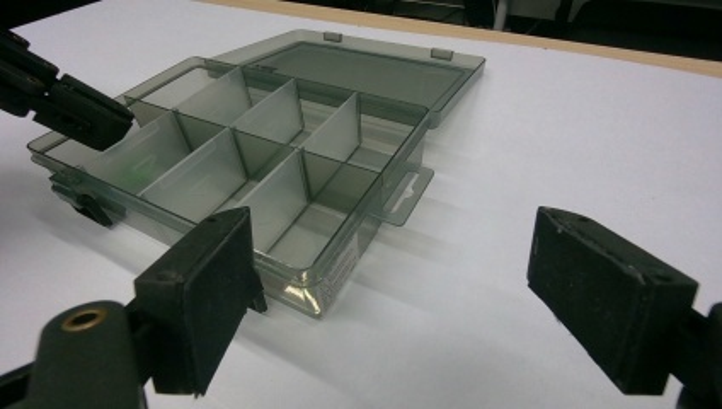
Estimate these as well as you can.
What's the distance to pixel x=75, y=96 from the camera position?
7.3 in

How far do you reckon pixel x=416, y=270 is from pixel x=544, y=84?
8.6 in

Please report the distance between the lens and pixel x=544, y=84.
12.1 in

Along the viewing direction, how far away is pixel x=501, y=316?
6.6 in

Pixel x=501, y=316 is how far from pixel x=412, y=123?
4.8 in

